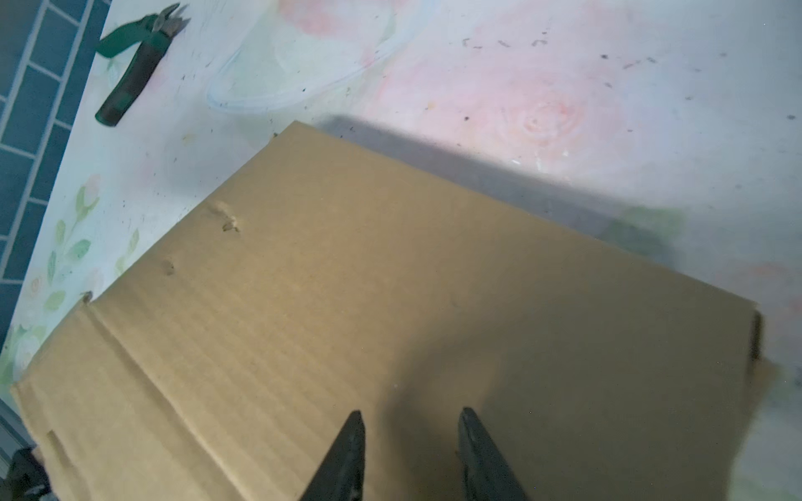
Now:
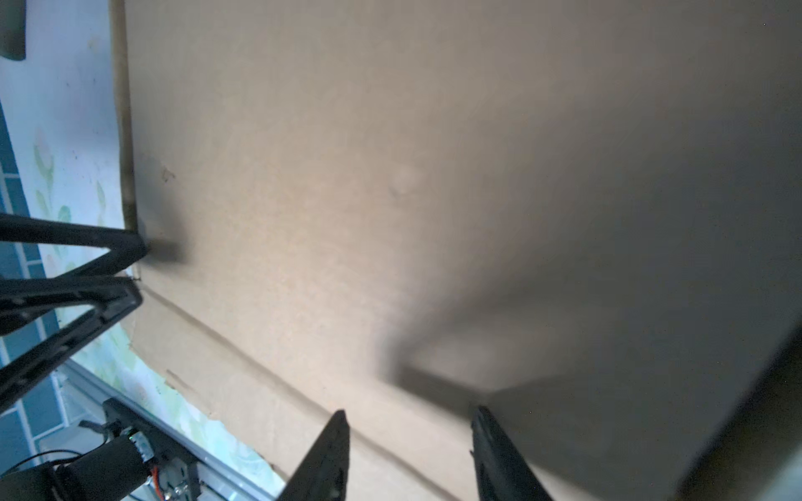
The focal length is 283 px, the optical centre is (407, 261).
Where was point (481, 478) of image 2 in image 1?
on the gripper
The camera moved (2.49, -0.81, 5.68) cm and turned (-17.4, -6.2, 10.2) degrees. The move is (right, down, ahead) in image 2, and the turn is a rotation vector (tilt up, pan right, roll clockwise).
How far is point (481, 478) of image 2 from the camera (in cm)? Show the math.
In image 1: it moves with the camera, so can't triangulate
Estimated depth ~ 8.4 cm
